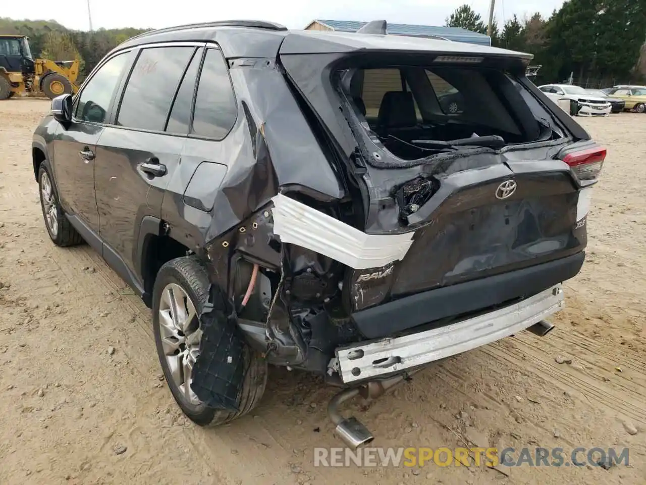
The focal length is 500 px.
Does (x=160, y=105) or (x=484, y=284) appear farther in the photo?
(x=160, y=105)

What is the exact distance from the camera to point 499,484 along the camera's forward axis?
2291mm

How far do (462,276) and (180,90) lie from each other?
1775 millimetres

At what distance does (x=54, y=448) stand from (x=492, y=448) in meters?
2.17

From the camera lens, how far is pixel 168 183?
249cm

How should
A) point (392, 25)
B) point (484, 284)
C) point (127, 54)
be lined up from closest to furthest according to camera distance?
point (484, 284), point (127, 54), point (392, 25)

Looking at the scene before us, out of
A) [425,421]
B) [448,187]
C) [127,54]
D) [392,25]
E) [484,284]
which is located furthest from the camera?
[392,25]

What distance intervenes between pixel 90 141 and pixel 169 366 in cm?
175

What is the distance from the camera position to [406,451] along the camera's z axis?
2.49 meters

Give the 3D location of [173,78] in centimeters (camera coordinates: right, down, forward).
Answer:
(-84, -93, 282)

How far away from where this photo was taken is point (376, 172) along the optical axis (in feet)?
6.29

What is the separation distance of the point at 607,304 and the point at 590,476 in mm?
1892

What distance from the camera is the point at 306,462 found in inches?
95.1

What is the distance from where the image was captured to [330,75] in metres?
2.06

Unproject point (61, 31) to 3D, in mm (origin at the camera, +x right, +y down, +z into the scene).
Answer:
(-24279, -19635, 46344)

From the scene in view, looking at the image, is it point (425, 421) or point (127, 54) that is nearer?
point (425, 421)

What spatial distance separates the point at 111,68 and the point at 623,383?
13.3 feet

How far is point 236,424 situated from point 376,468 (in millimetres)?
769

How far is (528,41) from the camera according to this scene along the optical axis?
146 feet

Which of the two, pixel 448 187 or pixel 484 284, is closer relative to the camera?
pixel 448 187

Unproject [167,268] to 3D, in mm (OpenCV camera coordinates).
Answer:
(-802, 131, 2568)

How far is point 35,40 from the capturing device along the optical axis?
42.7 m

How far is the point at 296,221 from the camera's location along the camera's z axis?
1854 millimetres
